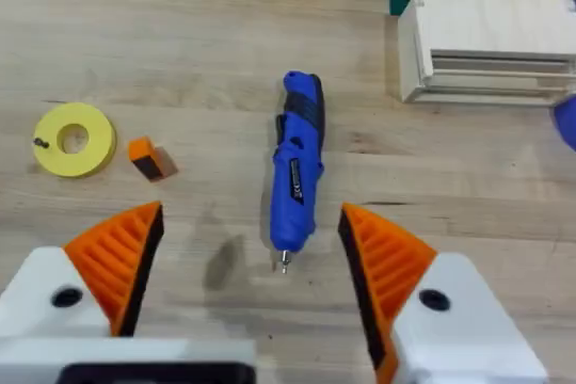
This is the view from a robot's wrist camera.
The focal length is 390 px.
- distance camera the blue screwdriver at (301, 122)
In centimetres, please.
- 42.5 centimetres
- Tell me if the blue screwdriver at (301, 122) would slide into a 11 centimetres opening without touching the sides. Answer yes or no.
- yes
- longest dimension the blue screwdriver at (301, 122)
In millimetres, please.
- 201 millimetres
